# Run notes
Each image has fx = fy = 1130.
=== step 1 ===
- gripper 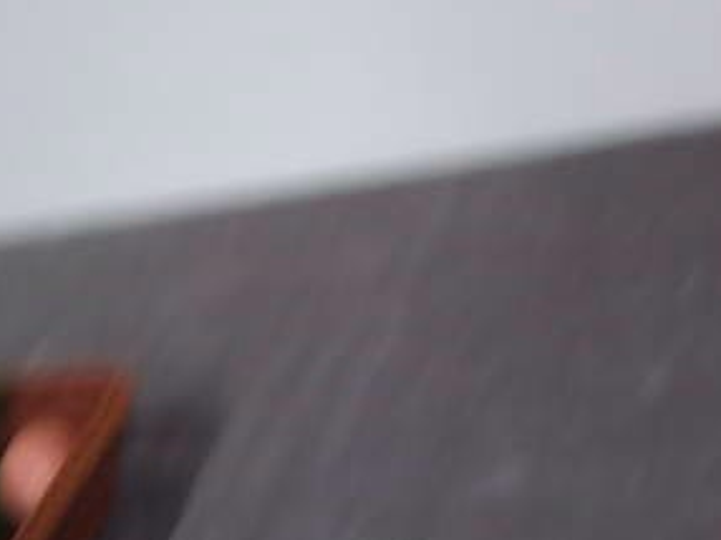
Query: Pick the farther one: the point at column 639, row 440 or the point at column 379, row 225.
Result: The point at column 379, row 225
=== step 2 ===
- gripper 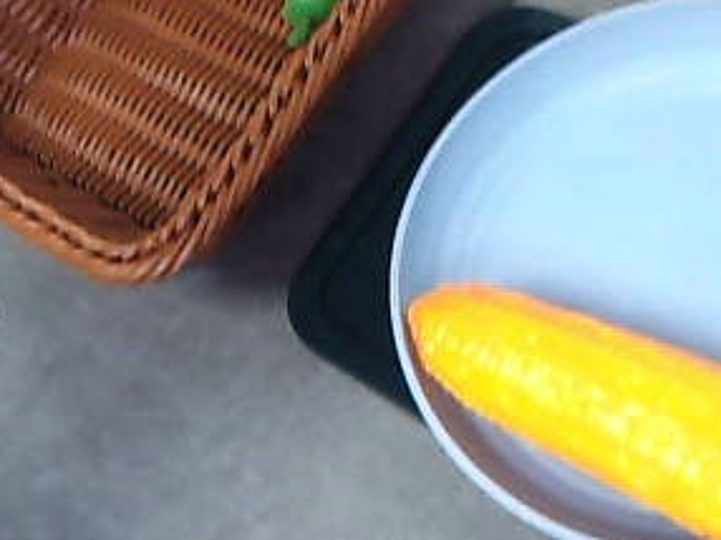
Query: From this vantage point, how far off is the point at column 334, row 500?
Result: 39.5 cm
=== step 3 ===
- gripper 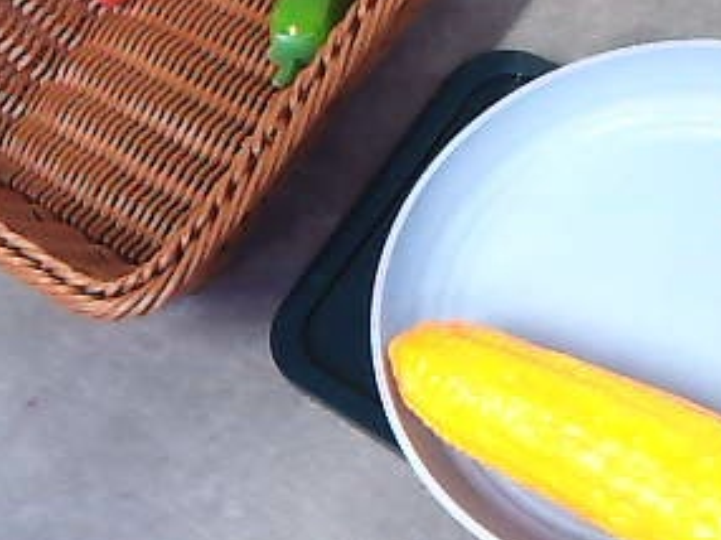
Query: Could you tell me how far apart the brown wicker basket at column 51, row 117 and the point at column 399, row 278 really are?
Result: 19.6 cm
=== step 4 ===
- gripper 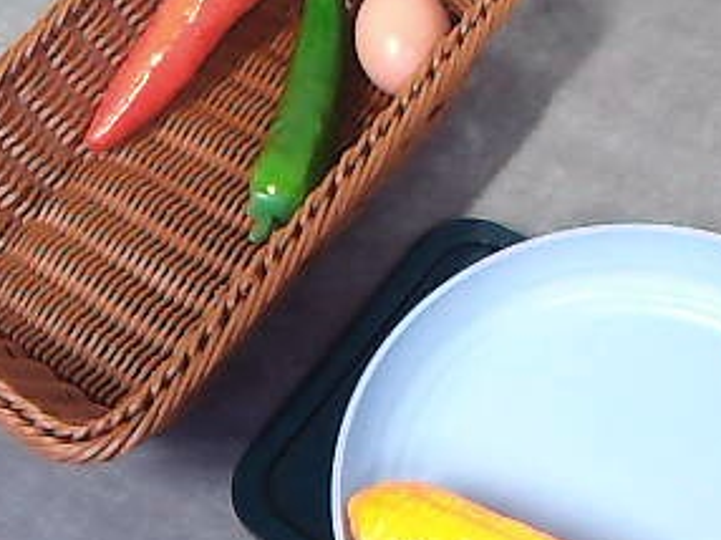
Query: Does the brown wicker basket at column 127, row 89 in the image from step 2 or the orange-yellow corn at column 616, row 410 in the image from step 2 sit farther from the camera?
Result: The brown wicker basket
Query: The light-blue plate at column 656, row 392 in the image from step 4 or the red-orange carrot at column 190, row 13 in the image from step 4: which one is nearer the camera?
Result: The light-blue plate
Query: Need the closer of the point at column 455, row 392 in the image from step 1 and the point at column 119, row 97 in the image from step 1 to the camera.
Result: The point at column 455, row 392 in the image from step 1
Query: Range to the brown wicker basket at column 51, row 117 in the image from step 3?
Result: 50.8 cm
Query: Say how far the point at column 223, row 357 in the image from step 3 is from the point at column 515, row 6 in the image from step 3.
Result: 19.0 cm
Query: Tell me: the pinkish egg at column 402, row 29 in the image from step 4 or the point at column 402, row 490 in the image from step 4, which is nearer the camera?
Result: The point at column 402, row 490 in the image from step 4
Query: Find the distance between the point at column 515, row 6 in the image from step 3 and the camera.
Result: 47.9 cm
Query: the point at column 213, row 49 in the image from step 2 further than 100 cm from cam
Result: No
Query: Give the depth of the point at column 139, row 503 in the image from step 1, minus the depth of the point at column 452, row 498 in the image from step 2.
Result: 19.7 cm
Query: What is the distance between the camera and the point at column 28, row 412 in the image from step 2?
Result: 44.8 cm
